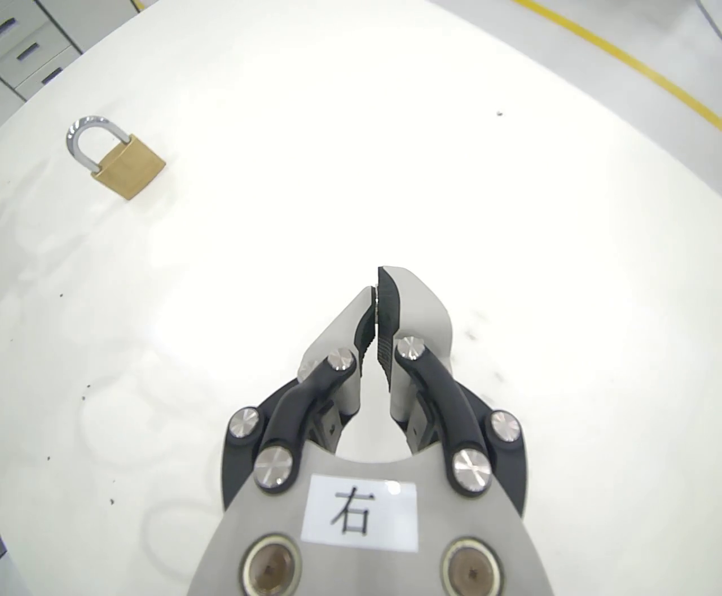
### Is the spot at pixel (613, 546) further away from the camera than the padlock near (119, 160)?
nope

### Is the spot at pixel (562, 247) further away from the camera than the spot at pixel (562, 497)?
yep

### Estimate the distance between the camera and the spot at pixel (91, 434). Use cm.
17.6 centimetres

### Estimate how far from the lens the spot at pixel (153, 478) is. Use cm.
16.4 centimetres

